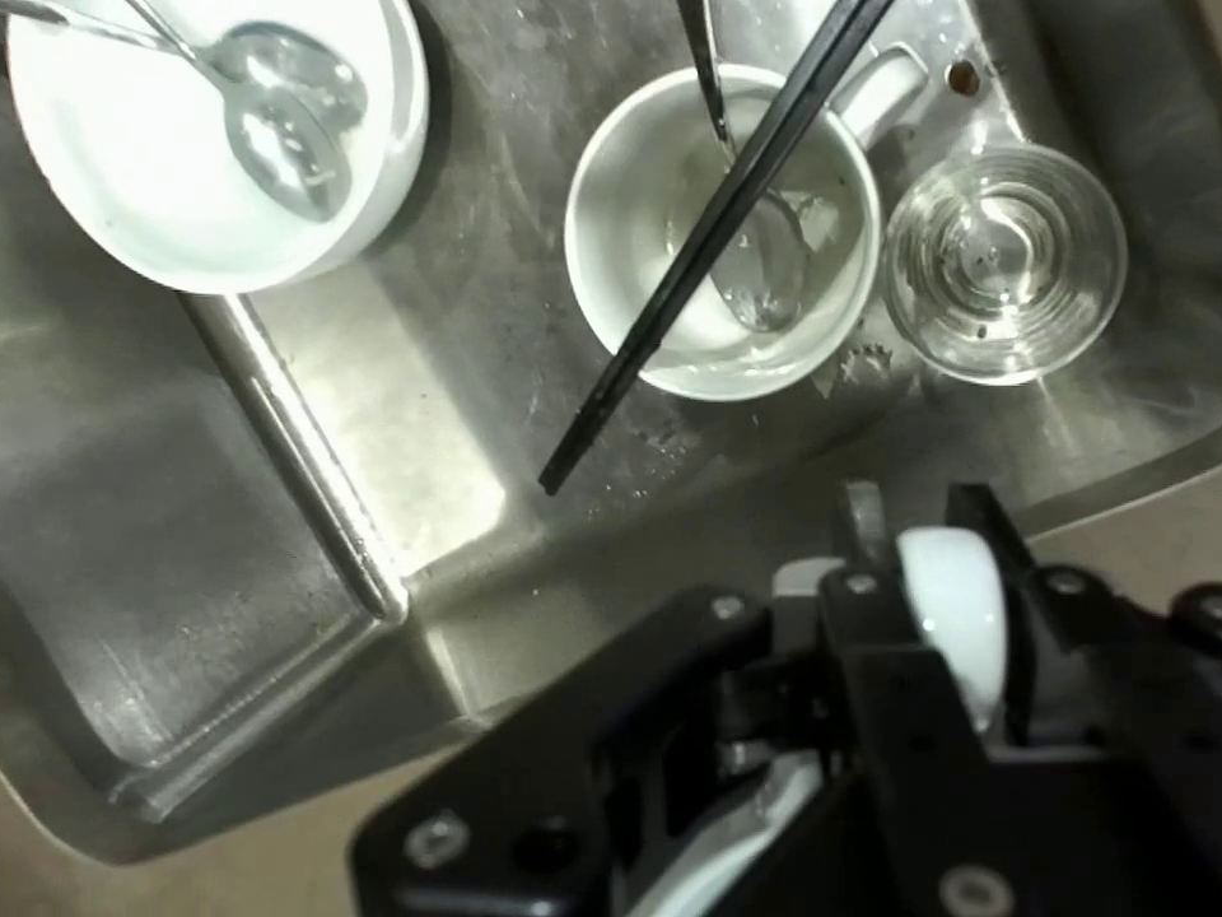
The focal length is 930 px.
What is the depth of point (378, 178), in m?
0.36
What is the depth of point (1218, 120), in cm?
18.6
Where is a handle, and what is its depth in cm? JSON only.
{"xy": [956, 618], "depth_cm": 13.0}
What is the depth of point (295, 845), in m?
0.28
